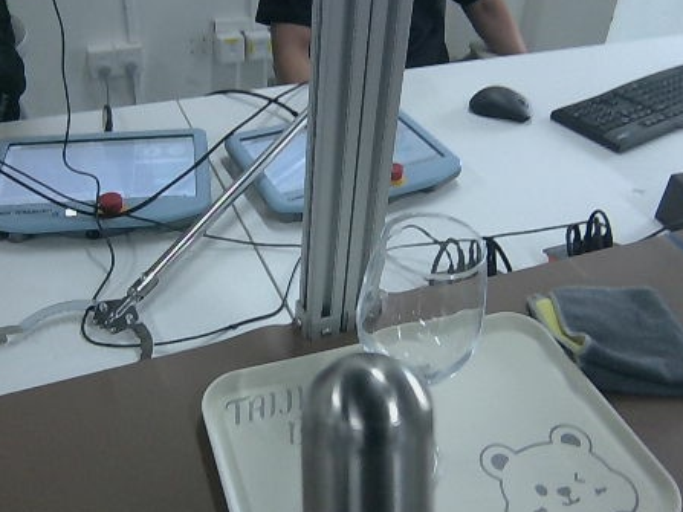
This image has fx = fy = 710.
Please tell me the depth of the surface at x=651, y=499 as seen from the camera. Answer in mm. 514 mm
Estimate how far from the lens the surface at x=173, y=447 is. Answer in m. 0.521 m
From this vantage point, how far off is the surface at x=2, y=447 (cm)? 51.0 cm
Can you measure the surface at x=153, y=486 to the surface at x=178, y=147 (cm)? 63.2 cm
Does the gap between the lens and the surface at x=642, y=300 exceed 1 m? Nope
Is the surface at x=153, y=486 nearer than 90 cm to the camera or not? Yep
